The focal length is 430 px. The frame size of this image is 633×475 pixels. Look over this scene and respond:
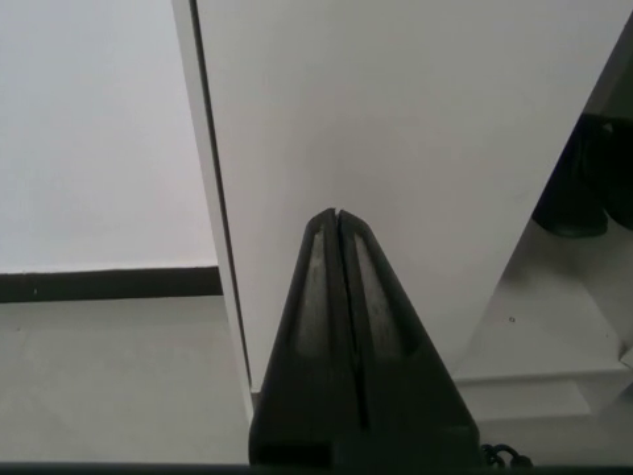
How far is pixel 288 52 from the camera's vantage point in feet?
0.894

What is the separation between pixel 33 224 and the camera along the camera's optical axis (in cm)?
72.9

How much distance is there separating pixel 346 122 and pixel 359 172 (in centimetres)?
4.7

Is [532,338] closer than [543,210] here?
No

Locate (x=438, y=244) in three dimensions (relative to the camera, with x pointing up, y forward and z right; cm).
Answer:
(-0.7, 41.4, 11.4)

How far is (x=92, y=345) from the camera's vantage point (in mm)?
782

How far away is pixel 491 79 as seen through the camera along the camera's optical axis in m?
0.305

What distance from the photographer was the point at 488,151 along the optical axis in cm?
34.6

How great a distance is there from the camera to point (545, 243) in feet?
2.594

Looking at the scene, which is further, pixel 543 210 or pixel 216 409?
pixel 216 409

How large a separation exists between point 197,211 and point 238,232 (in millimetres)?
397

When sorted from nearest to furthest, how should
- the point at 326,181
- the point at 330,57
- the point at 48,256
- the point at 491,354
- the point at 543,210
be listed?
the point at 330,57, the point at 326,181, the point at 543,210, the point at 491,354, the point at 48,256

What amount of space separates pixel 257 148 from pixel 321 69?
0.072 m

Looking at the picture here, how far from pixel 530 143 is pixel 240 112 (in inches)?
8.96

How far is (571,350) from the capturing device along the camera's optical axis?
25.55 inches

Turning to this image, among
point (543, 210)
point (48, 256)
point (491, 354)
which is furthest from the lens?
point (48, 256)

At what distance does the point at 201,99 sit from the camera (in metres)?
0.282

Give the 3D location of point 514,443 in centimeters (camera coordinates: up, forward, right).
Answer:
(-33.8, 71.0, 32.4)

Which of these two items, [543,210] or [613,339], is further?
[613,339]

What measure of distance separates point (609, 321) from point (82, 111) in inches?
33.44

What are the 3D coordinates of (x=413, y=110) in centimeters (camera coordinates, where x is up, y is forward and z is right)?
(9.2, 31.3, 6.9)

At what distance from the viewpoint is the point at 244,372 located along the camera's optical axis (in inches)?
20.30

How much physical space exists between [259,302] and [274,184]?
0.148 meters
